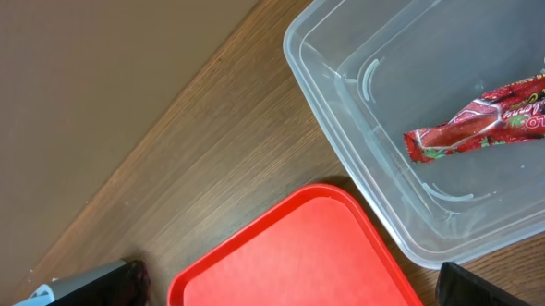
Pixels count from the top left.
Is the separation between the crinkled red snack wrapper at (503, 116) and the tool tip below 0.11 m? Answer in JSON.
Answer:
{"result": false}
